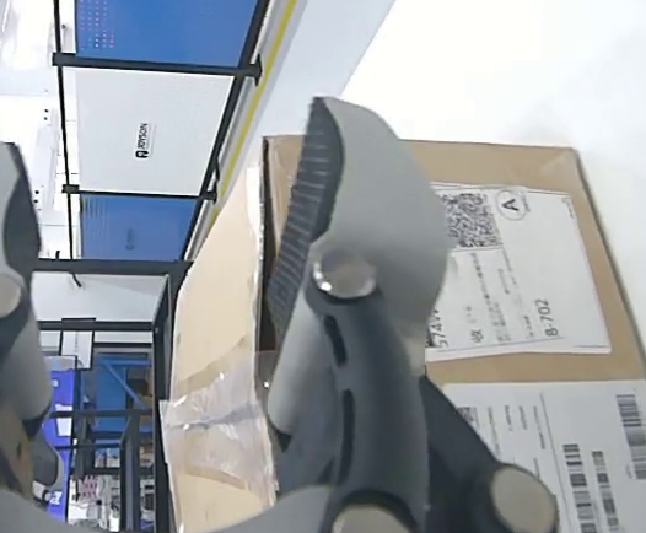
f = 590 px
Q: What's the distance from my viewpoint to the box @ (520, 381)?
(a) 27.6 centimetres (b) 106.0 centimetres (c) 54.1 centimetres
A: a
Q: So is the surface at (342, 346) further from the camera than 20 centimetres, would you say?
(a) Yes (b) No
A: b
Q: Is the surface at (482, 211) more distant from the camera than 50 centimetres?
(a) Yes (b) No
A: b
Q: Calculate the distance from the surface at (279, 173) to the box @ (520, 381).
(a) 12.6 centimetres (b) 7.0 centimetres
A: a
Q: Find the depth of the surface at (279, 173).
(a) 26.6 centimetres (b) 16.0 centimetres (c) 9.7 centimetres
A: a
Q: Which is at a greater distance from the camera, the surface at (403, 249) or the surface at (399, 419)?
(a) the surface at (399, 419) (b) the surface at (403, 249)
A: b
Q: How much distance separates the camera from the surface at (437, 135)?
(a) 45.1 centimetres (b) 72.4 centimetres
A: a
